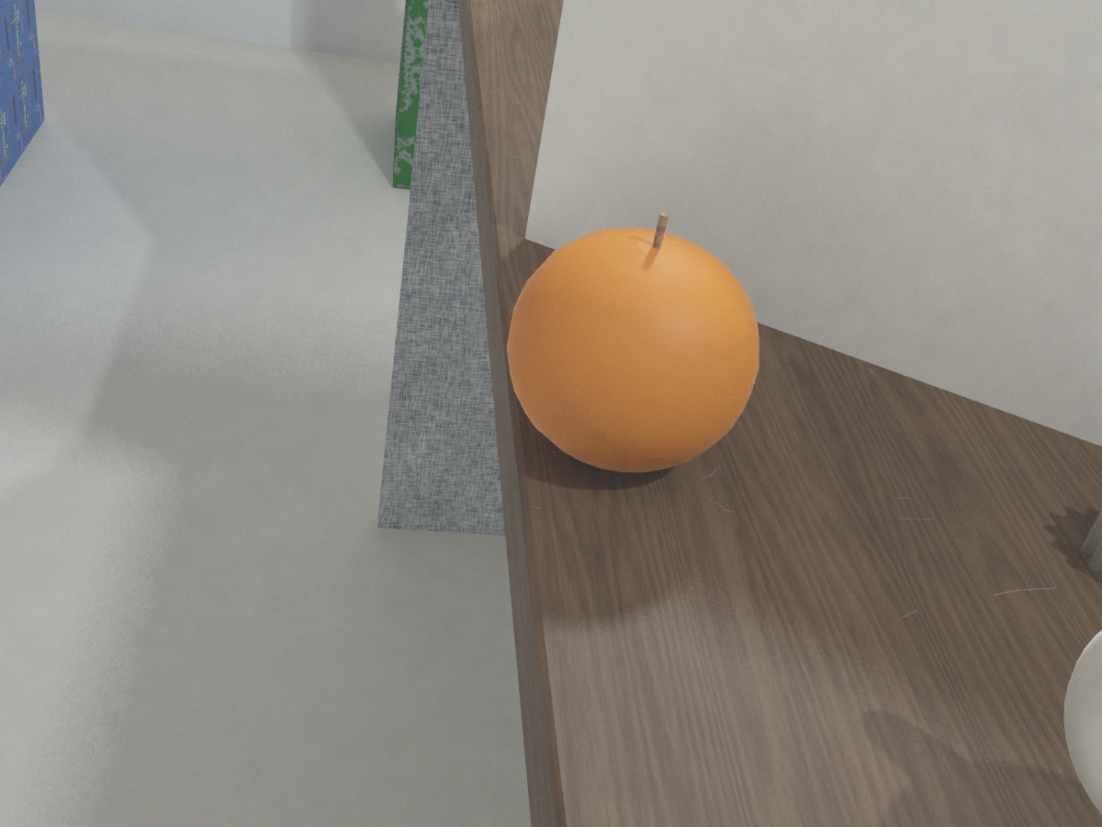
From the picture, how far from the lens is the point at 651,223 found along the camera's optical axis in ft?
1.481

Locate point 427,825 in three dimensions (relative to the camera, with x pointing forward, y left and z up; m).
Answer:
(1.082, 0.112, -0.375)

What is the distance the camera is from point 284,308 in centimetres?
176.1

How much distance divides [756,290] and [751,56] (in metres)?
0.086

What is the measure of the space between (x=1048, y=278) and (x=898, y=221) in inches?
2.07

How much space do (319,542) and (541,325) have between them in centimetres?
108.1

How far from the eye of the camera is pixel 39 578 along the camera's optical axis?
125.1cm

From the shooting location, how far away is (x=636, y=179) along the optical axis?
0.445 m

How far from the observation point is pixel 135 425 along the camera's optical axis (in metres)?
1.482

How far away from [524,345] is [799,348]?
0.477 ft

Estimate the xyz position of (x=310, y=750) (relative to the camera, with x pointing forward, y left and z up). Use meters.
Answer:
(1.129, 0.228, -0.320)

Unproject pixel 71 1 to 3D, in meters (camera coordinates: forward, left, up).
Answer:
(2.582, 1.043, 0.895)

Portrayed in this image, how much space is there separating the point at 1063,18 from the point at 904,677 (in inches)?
8.09

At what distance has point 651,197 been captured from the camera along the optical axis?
446mm

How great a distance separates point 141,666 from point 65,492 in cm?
28.8

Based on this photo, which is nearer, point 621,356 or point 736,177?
point 621,356

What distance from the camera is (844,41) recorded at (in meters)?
0.391

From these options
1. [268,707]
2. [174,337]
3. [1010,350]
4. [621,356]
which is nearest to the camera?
[621,356]

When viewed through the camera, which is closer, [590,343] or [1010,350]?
[590,343]

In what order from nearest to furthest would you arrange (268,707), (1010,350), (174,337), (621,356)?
1. (621,356)
2. (1010,350)
3. (268,707)
4. (174,337)

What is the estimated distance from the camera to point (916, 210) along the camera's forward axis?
407 mm

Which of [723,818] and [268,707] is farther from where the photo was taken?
[268,707]

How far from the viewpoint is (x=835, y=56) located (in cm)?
39.4
